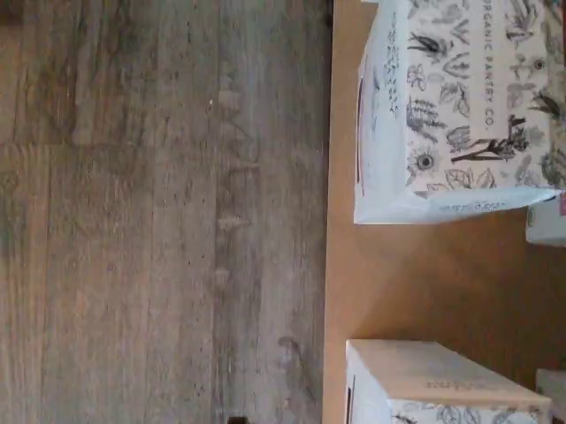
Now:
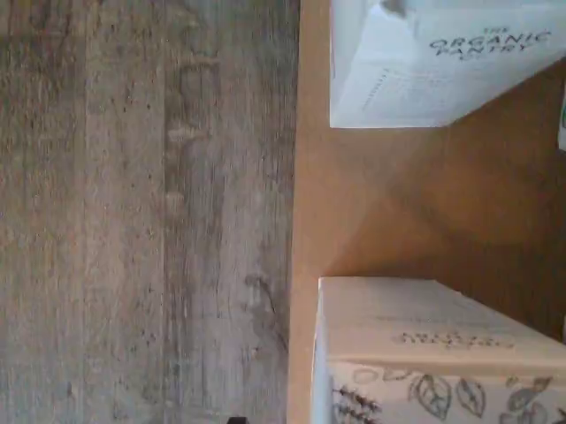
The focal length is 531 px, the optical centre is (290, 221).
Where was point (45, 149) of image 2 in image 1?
[119, 234]
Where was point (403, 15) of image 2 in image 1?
[426, 198]
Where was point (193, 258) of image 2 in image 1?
[236, 323]
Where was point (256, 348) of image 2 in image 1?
[287, 399]
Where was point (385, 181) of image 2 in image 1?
[396, 265]
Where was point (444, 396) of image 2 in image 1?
[456, 417]
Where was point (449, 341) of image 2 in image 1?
[457, 386]
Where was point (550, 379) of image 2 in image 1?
[516, 408]
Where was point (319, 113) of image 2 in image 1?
[345, 213]
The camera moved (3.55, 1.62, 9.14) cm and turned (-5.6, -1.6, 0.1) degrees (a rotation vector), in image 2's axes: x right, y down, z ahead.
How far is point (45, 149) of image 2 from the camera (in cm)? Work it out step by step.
Same point in image 1: (119, 234)
Lens distortion: small
With the camera's turn undone = (119, 234) rotated by (5.6, 1.6, -0.1) degrees = (135, 182)
Parallax in x = 135 - 45 = 90 px
Pixels from centre = 135 - 290 = -155 px
Depth = (focal length * move right - pixels from centre * move ahead) / parallax = (531 * 3.55 - (-155) * 9.14) / 90 = (1885.05 - (-1416.7)) / 90 = 3301.75 / 90 = 36.7 cm
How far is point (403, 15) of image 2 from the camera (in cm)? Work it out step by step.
Same point in image 1: (426, 198)
Lens distortion: small
With the camera's turn undone = (426, 198) rotated by (5.6, 1.6, -0.1) degrees = (443, 145)
Parallax in y = 145 - 15 = 130 px
Pixels from centre = 145 - 221 = -76 px
Depth = (focal length * move down - pixels from centre * move ahead) / parallax = (531 * 1.62 - (-76) * 9.14) / 130 = (860.22 - (-694.64)) / 130 = 1554.86 / 130 = 12.0 cm
